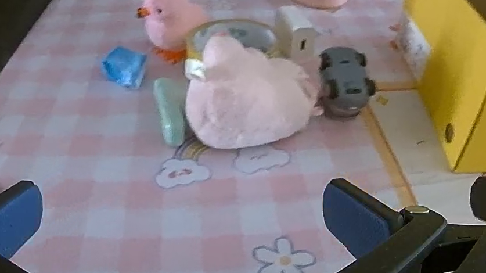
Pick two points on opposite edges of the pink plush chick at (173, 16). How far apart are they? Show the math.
True size ≈ 5.5 cm
Edges: (148, 37), (191, 2)
Apparent size = sqrt((191 - 148)^2 + (37 - 2)^2) = 55 px
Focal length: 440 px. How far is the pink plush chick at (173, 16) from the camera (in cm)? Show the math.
Distance = focal length * true size / apparent size = 440 * 5.5 / 55 = 44.0 cm
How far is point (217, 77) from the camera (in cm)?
30.5
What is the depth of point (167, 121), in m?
0.340
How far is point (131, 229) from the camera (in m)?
0.278
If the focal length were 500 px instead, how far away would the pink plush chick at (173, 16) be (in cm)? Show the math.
Distance = focal length * true size / apparent size = 500 * 5.5 / 55 = 50.0 cm
